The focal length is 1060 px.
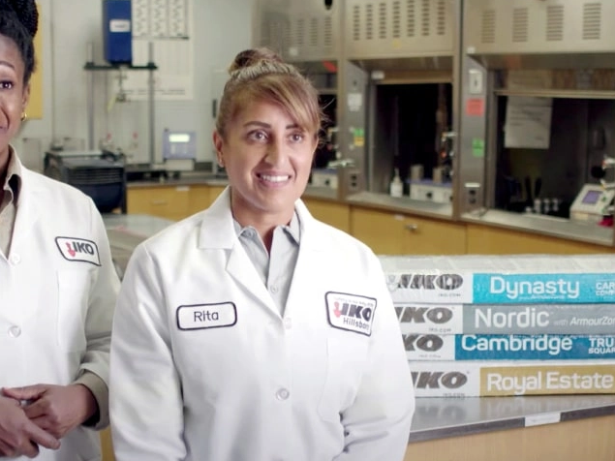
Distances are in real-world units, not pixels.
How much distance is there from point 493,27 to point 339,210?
1.78m

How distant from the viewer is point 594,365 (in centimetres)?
236

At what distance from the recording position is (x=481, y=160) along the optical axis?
582cm

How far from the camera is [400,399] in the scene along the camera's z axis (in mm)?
1851

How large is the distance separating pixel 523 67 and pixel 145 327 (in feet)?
13.8

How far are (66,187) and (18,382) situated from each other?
0.38m

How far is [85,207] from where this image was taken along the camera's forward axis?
1.88 metres

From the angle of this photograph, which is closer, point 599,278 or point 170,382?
point 170,382

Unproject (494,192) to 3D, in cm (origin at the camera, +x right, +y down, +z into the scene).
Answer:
(102, -21, 585)

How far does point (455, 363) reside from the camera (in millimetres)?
2325

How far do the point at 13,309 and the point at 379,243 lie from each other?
16.2ft

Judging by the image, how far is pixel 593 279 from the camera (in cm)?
232

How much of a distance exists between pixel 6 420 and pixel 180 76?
23.2 feet

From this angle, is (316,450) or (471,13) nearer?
(316,450)

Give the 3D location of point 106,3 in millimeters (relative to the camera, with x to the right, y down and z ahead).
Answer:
(-1474, -1663, 7699)

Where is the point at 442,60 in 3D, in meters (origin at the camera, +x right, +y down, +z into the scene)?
(0.76, -0.96, 6.04)

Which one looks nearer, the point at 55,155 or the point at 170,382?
the point at 170,382

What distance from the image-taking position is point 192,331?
1720 mm

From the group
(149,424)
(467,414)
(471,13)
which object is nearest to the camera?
(149,424)

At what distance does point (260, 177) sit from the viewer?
1.77 m

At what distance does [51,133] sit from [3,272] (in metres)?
6.55

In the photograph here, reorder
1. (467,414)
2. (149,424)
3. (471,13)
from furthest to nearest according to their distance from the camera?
(471,13) > (467,414) > (149,424)

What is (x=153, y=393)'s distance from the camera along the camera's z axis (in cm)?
170
